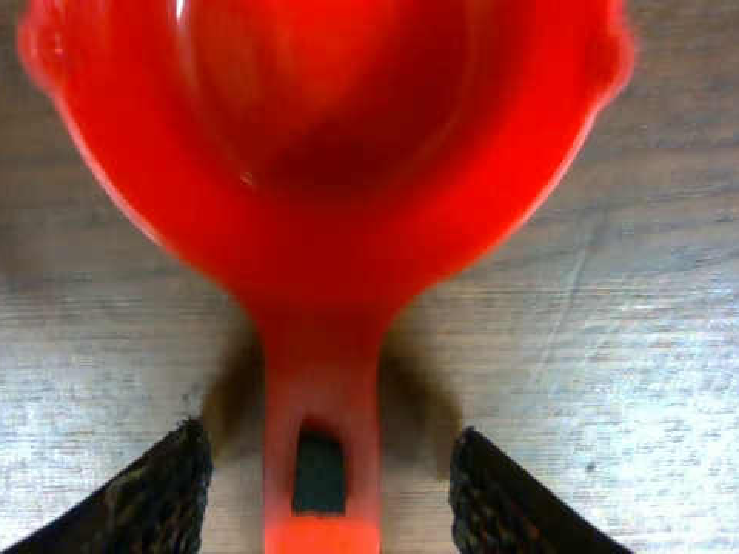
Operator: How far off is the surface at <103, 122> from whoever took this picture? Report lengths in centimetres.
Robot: Estimated at 5.8 centimetres.
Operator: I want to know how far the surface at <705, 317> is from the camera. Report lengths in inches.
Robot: I'd say 3.8 inches.
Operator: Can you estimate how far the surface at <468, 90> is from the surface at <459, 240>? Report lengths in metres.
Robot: Estimated: 0.022 metres.
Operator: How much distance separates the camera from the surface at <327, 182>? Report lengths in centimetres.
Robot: It's roughly 7.8 centimetres from the lens.
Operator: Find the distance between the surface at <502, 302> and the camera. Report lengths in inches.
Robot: 3.7 inches.
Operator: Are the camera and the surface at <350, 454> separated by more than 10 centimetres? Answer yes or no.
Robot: No
